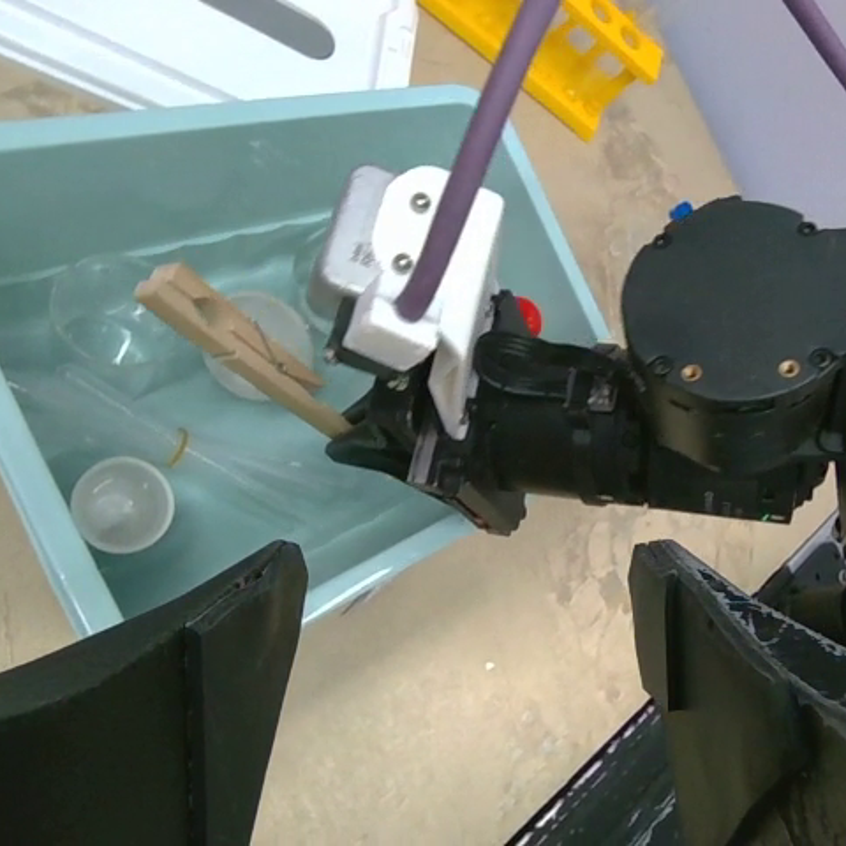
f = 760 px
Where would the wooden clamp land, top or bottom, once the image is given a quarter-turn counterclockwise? Bottom
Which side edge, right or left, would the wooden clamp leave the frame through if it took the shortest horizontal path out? Left
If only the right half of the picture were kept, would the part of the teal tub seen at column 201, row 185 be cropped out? Yes
